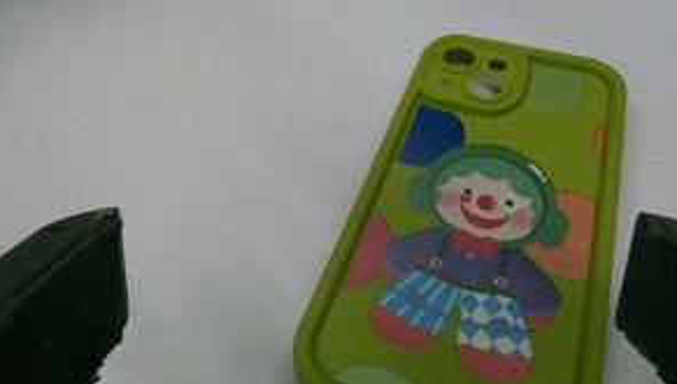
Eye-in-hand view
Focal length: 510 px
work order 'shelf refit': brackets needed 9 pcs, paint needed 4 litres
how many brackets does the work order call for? it calls for 9 brackets.
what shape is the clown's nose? the clown's nose is round.
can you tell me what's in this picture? a green phone case with a cartoon clown on it is lying on a white surface between two dark gripper jaws.
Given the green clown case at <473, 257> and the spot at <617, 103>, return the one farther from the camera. spot at <617, 103>
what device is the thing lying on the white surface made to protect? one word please phone
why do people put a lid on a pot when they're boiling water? the lid keeps the heat in so the water boils faster.
